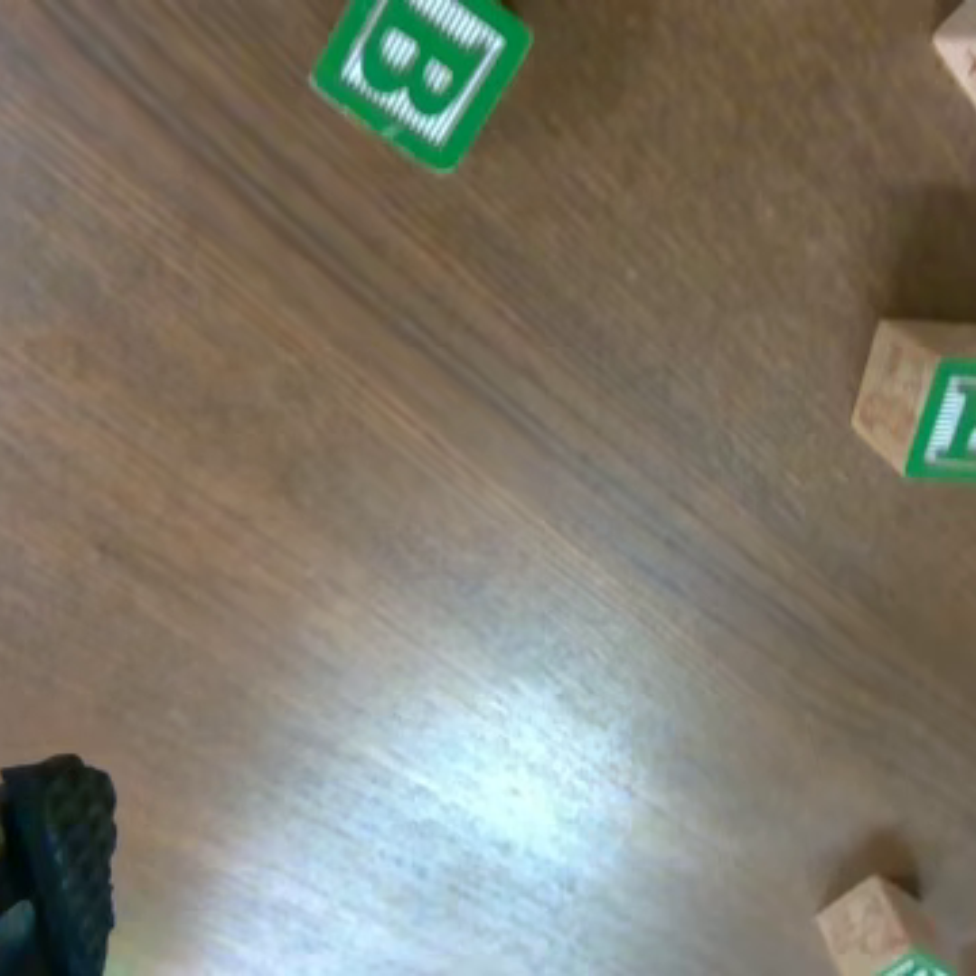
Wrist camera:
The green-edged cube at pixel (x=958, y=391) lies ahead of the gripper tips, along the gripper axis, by 11.6 centimetres.
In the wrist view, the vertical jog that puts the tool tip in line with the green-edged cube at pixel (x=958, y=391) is 0.5 centimetres up.
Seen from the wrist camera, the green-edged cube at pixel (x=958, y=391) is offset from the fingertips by 9.3 centimetres to the right.
